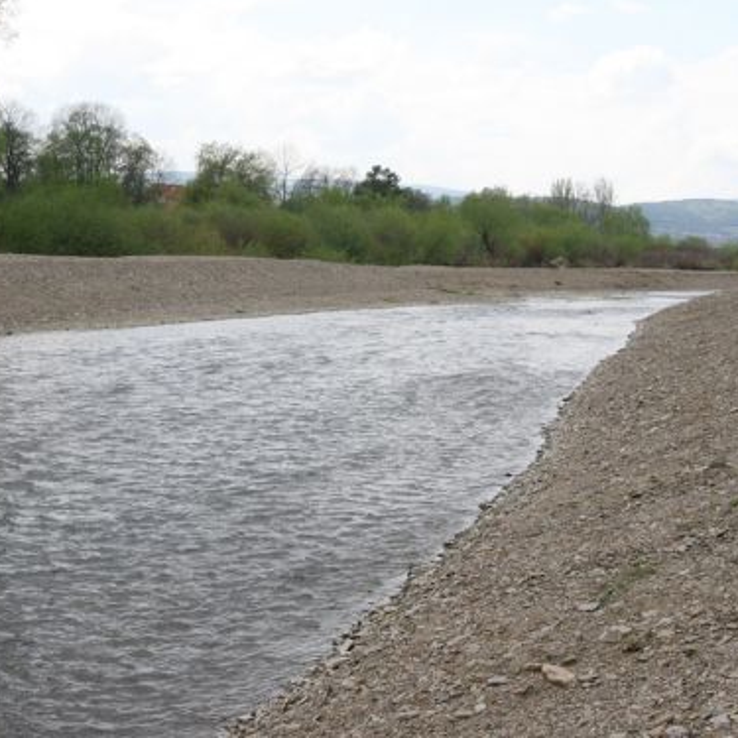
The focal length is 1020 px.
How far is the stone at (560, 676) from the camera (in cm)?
662.9
